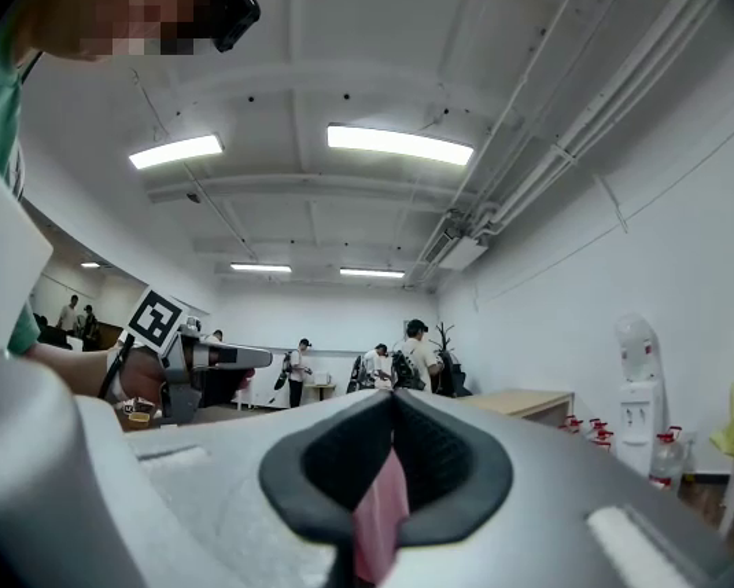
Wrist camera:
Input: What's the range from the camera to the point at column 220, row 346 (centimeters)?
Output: 25.0 centimeters
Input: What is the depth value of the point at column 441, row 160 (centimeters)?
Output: 157.3 centimeters
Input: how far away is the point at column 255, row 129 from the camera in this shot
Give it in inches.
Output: 81.0 inches
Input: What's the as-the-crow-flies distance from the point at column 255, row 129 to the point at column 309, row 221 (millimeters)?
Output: 1818 millimeters
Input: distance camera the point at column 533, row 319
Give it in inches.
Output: 85.1 inches
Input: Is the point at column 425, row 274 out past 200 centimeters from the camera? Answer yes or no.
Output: yes
